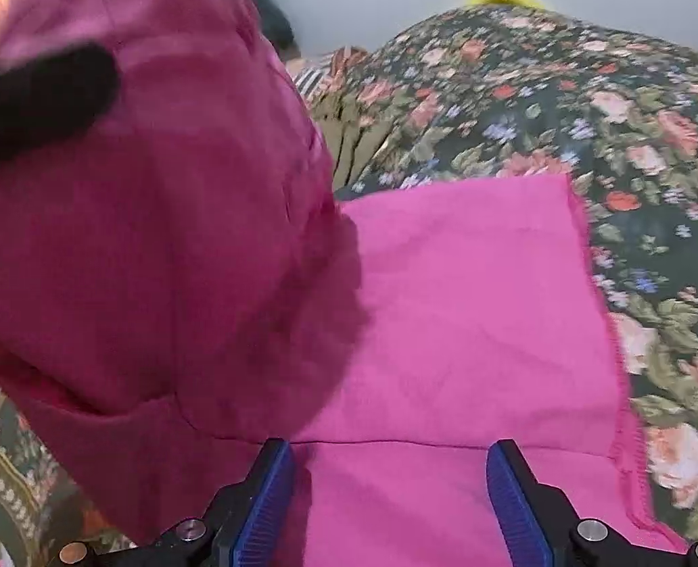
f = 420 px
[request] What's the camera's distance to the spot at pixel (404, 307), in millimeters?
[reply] Approx. 170 millimeters.
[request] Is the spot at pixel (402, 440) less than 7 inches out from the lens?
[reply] Yes.
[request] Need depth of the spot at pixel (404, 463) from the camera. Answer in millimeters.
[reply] Approx. 117 millimeters.
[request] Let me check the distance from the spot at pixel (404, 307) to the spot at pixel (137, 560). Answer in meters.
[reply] Approx. 0.134 meters.
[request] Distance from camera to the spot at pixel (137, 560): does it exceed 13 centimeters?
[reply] No.
